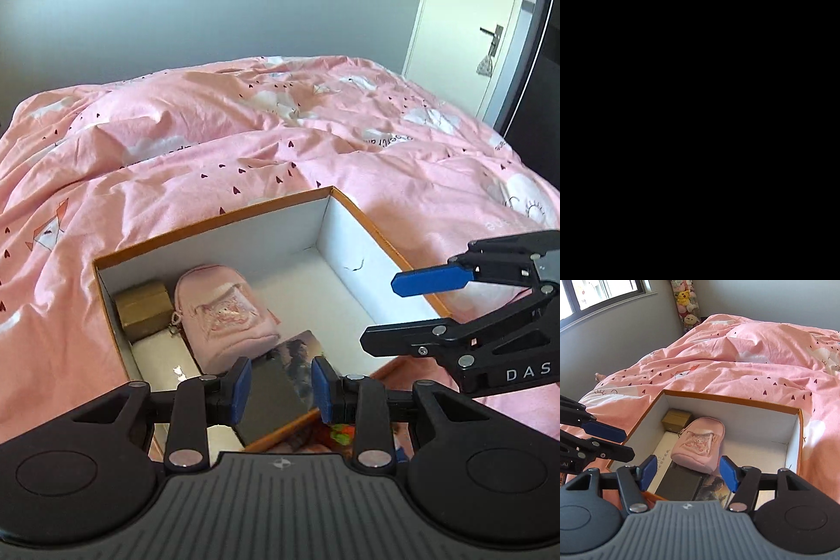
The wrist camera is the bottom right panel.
Wider than 0.067 m? I mean the pink mini backpack at pixel 698,444. Write 1 for yes and 0 for no. -> 1
I need the width of the gold box at pixel 677,419. -> 0.064 m
Based on this photo, what's the distance between the pink mini backpack at pixel 698,444 and the dark book at pixel 680,483? -> 0.083 m
If I'm looking through this camera, how far away is the pink mini backpack at pixel 698,444? -> 0.324 m
